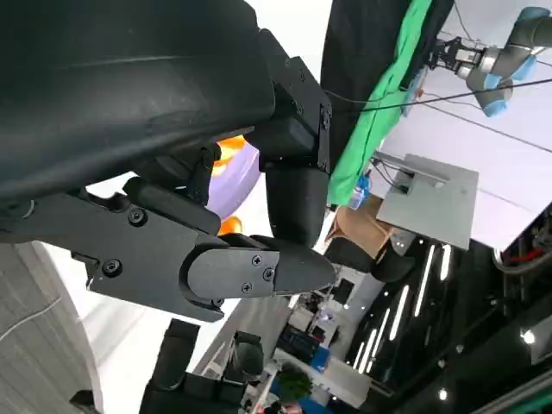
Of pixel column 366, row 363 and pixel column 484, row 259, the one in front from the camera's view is pixel column 484, row 259.
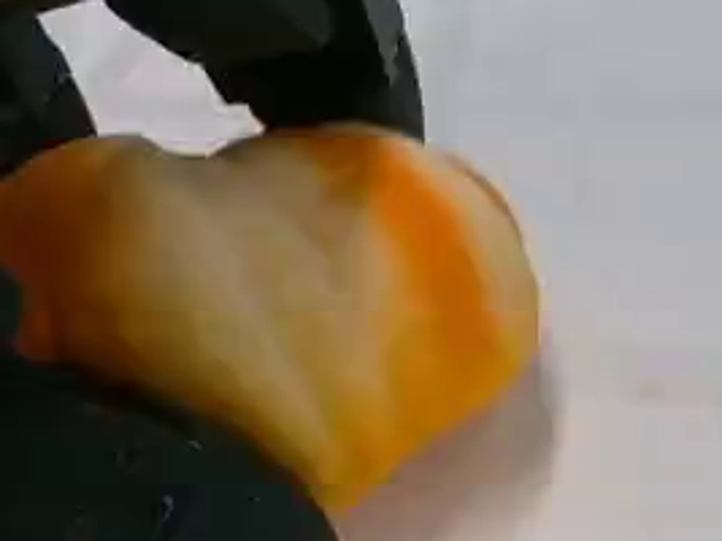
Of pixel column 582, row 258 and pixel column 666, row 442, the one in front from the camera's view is pixel column 666, row 442.
